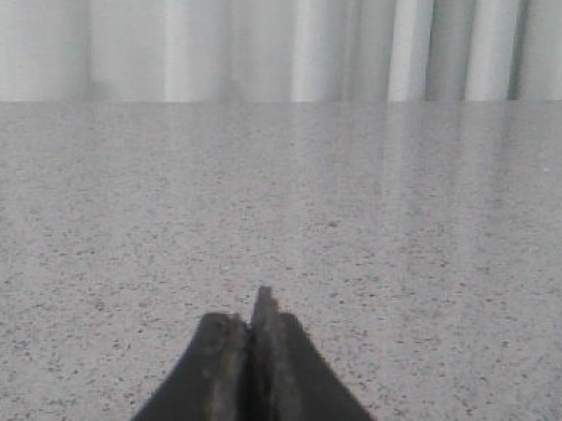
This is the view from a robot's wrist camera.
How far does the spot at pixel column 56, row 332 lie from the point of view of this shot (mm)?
309 millimeters
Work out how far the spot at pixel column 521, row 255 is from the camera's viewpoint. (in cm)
39.9 centimeters
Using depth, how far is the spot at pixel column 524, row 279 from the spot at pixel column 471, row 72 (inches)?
17.8 inches
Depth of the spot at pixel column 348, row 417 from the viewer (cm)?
8.6 centimeters
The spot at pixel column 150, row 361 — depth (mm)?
291 millimeters
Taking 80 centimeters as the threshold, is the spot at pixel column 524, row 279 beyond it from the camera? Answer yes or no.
No
